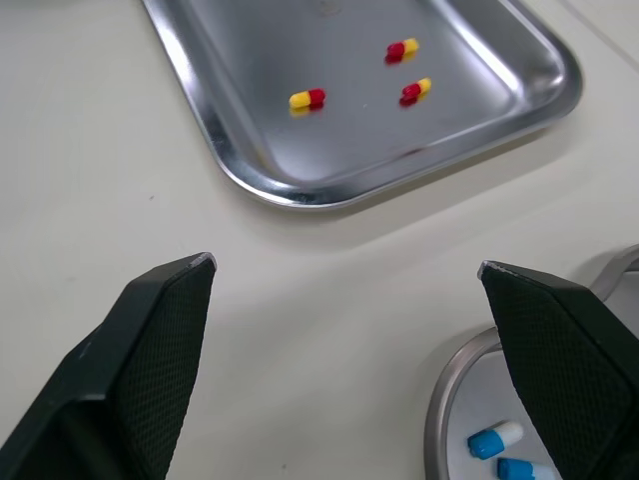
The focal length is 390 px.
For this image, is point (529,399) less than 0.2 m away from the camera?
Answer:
Yep.
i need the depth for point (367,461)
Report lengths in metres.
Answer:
0.147
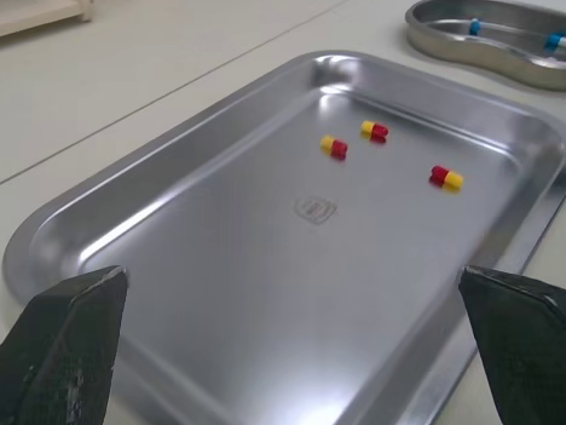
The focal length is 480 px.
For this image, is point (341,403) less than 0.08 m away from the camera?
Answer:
Nope.
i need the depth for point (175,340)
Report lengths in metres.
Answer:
0.212
